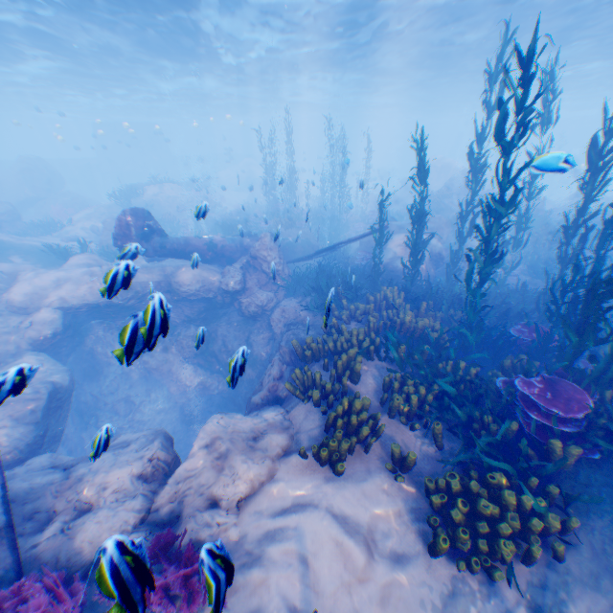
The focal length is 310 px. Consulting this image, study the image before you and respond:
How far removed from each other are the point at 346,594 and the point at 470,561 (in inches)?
65.5

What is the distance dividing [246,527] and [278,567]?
719 mm

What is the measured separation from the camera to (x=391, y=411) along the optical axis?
5.96m

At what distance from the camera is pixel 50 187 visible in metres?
30.3

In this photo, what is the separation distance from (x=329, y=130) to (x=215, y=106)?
29.1m

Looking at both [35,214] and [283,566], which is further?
[35,214]

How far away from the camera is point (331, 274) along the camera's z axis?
14695 millimetres

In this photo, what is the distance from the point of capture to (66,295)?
12188 millimetres

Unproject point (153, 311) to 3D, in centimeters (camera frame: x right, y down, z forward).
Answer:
(-157, 5, 315)

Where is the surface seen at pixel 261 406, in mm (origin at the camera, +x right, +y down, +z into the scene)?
(-1119, 2514, 7699)

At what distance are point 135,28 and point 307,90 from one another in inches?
830

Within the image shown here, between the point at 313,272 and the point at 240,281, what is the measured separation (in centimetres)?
444

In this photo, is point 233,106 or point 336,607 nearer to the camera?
point 336,607

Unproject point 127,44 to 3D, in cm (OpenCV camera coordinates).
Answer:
(-1259, -1846, 2159)

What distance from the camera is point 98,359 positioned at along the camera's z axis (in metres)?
13.7

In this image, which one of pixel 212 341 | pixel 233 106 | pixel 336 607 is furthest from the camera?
pixel 233 106

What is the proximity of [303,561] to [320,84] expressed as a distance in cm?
3966

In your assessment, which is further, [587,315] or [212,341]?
[212,341]

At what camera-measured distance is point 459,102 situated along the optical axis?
4338 cm

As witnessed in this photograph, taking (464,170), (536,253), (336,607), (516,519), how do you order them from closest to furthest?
(336,607)
(516,519)
(536,253)
(464,170)

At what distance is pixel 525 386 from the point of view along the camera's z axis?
5.39 metres

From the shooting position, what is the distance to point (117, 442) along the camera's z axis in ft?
21.8

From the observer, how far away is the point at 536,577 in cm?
405
